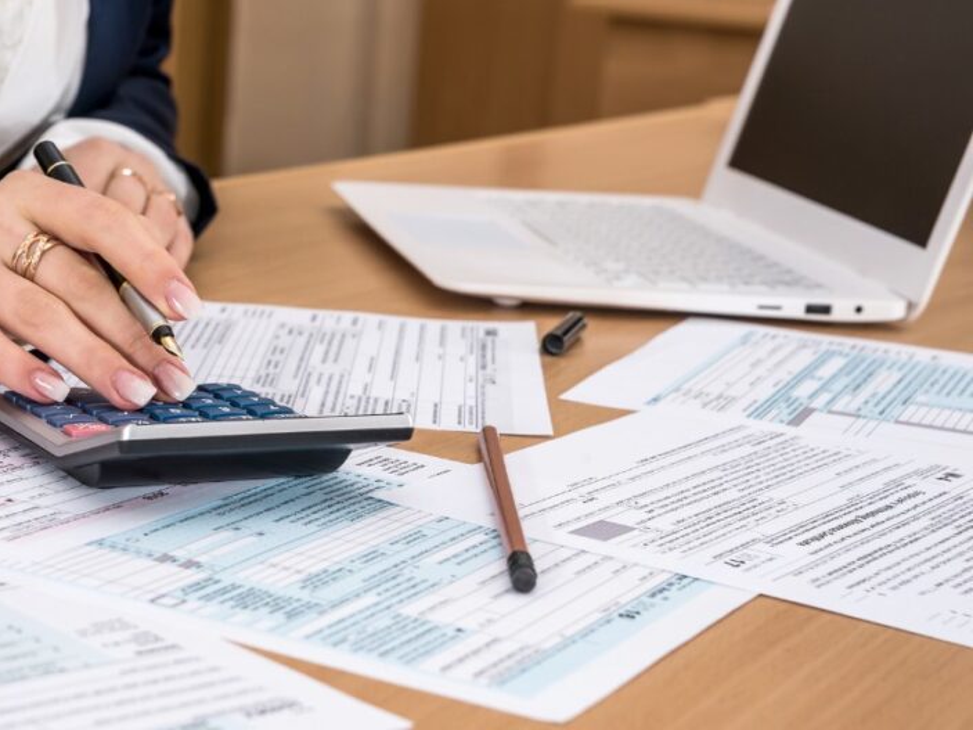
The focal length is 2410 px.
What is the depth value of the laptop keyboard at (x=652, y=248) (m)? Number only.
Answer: 1.484
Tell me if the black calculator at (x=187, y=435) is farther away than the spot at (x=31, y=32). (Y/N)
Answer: N
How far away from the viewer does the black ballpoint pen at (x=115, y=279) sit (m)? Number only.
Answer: 1.047
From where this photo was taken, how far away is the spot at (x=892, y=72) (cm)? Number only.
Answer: 145.2
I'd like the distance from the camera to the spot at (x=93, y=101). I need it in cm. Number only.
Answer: 157.0
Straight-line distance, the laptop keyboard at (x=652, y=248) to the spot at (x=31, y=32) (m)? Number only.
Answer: 0.402
